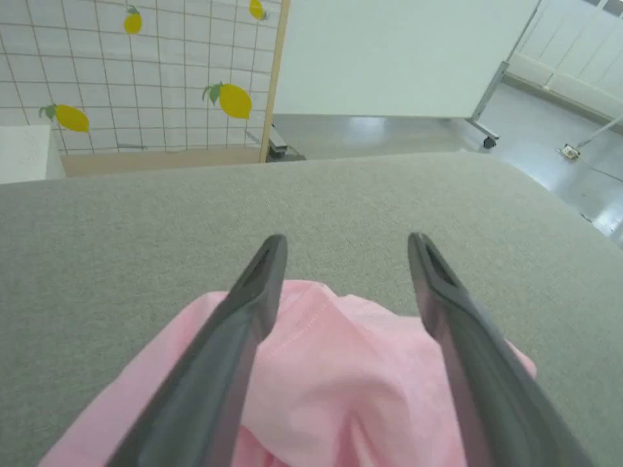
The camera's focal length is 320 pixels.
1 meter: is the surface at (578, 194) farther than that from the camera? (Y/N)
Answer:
Y.
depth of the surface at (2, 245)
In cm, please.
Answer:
21.6 centimeters.
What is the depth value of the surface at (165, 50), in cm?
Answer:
64.0 centimeters.
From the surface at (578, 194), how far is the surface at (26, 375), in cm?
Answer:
193.6 centimeters.
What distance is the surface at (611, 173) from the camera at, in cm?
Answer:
173.8 centimeters.
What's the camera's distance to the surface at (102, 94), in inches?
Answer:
25.6 inches.
